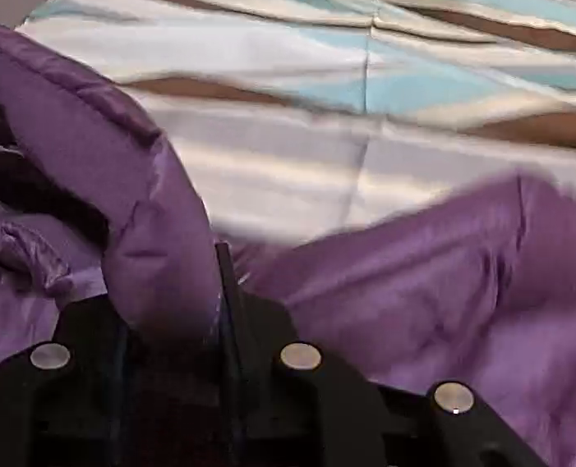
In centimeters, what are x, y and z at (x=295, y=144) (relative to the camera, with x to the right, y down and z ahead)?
(0.5, -5.8, 33.1)

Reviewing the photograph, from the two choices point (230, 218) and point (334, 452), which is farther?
point (230, 218)

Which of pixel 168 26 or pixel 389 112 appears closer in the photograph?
pixel 389 112

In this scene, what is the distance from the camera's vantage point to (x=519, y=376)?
0.154 meters

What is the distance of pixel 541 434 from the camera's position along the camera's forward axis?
14.5 centimetres

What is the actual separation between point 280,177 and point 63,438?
254 mm

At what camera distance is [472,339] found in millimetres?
165

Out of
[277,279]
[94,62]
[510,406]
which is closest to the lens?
[510,406]

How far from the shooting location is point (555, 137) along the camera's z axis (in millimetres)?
323

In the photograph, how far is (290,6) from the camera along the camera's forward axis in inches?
22.65

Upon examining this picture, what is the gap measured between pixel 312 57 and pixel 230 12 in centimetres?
19.3

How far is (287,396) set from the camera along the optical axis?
0.256 feet

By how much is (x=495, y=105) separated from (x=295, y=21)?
29.7 cm

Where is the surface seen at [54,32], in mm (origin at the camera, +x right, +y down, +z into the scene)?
(-264, -229, 502)

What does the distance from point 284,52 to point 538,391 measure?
0.378 meters

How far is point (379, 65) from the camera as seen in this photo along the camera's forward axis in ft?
1.381

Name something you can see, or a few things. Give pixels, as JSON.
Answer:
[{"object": "jacket", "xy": [20, 98]}]

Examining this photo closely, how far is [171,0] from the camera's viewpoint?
0.575m
